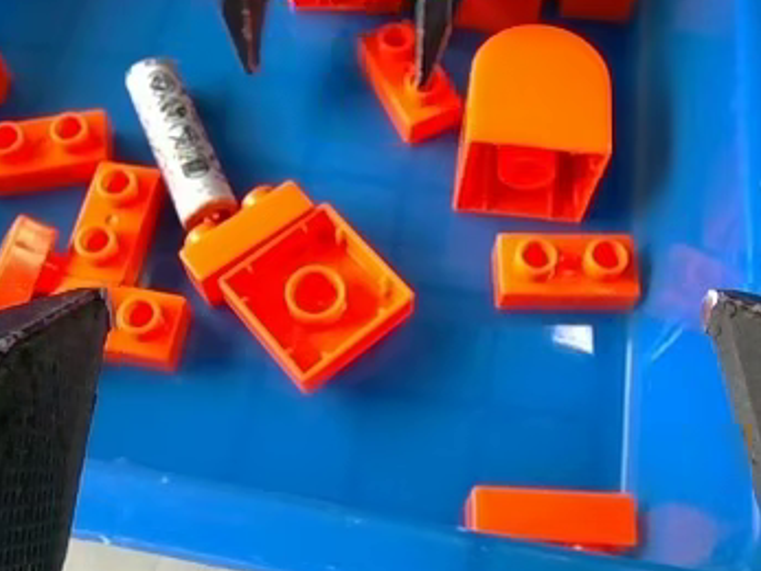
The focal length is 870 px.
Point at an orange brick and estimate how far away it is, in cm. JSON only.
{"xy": [542, 271], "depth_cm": 17.9}
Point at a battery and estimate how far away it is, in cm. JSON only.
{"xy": [202, 194], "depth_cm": 18.8}
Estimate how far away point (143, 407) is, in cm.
18.0
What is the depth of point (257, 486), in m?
0.171
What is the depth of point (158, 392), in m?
0.182
